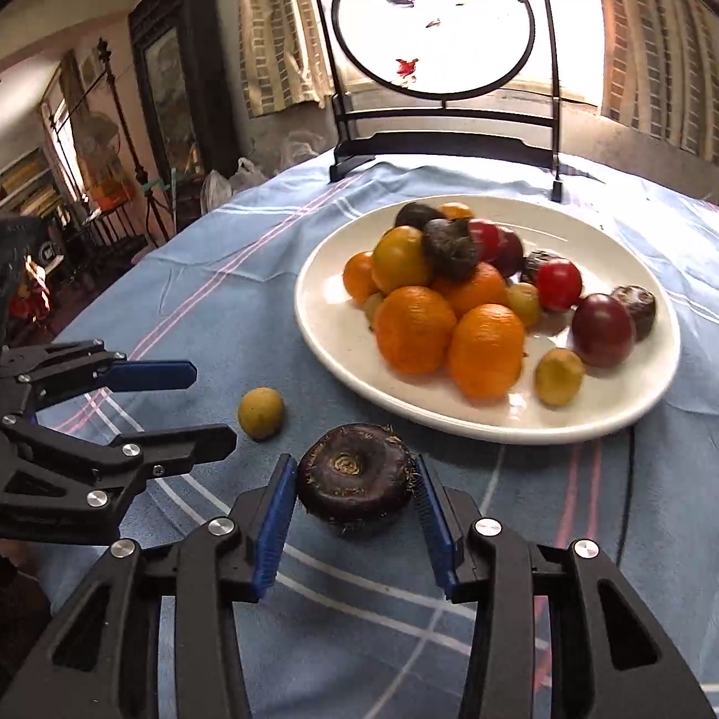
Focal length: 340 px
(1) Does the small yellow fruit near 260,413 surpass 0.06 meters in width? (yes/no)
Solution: no
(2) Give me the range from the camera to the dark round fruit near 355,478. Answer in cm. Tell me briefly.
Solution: Looking through the camera, the dark round fruit near 355,478 is about 11.1 centimeters away.
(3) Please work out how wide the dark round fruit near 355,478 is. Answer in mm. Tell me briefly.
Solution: The true width of the dark round fruit near 355,478 is 39 millimeters.
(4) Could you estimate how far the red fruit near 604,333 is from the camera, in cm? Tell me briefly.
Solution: The camera is separated from the red fruit near 604,333 by 14.1 centimeters.
